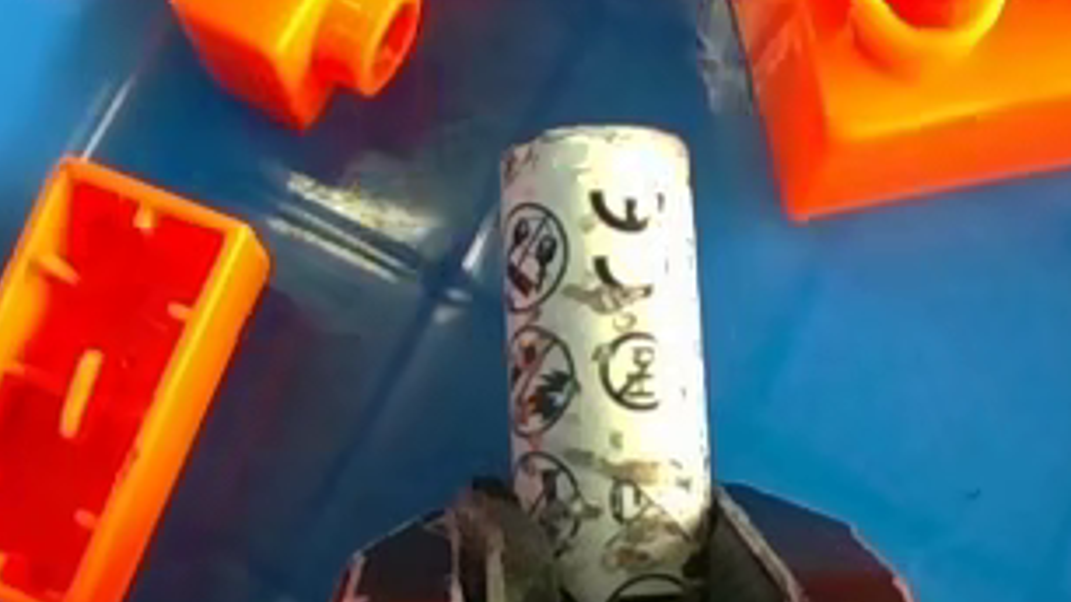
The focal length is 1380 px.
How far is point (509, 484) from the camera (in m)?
0.107
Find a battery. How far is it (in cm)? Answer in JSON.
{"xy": [610, 400], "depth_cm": 9.4}
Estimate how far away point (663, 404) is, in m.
0.094
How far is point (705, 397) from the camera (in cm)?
9.8
